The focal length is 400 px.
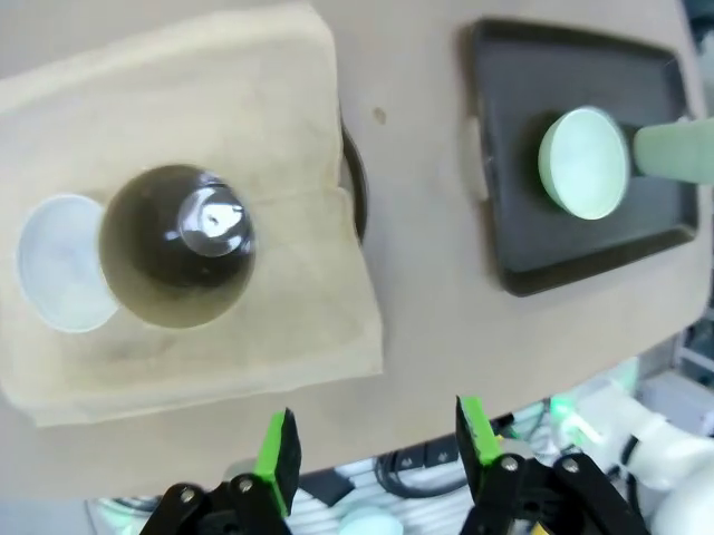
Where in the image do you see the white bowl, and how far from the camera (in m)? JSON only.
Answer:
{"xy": [61, 262], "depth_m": 0.279}

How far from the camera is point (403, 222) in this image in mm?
397

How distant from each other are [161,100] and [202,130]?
4.4 centimetres

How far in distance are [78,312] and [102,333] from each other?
0.029m

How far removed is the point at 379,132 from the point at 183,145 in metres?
0.181

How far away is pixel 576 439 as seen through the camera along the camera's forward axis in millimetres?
601

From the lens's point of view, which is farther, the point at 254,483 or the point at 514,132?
the point at 514,132

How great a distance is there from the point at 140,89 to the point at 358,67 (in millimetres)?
198

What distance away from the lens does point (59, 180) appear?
26.4cm

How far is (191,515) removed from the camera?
88 mm

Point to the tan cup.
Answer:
[176,249]

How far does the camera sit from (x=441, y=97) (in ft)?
1.242

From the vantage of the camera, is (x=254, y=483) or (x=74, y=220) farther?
(x=74, y=220)

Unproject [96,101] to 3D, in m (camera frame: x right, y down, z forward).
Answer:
(-0.206, -0.141, 0.261)

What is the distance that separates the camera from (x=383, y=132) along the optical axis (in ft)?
1.212

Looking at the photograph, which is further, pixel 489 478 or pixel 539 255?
pixel 539 255

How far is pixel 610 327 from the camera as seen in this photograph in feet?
1.690

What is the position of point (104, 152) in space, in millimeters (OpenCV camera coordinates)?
(-198, -99, 273)

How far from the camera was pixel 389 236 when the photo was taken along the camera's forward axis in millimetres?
396
